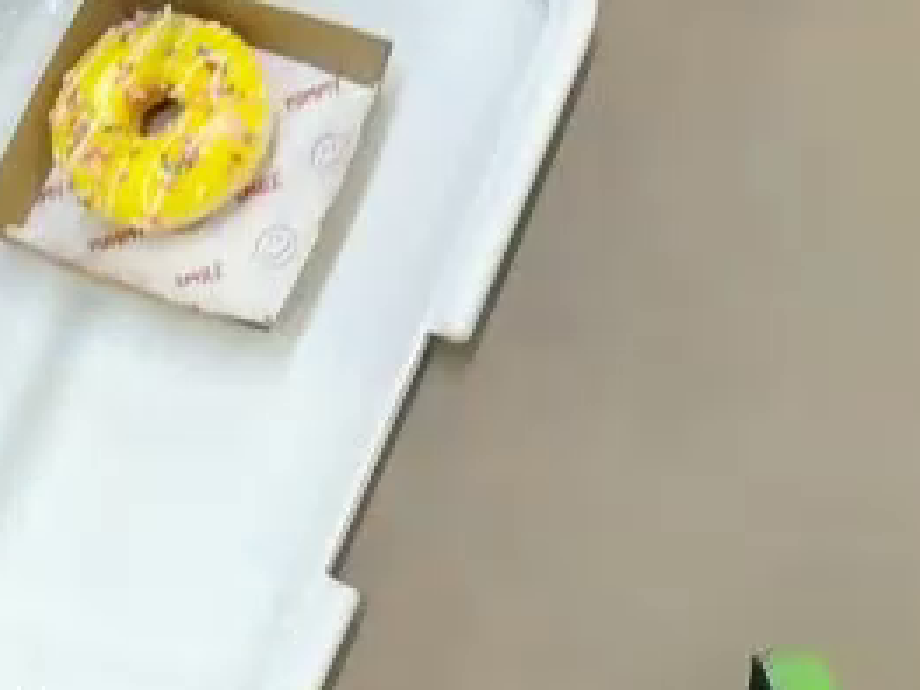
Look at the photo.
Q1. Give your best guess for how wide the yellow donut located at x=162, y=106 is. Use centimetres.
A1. That'd be about 9.3 centimetres.

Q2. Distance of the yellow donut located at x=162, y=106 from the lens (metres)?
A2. Around 0.525 metres.

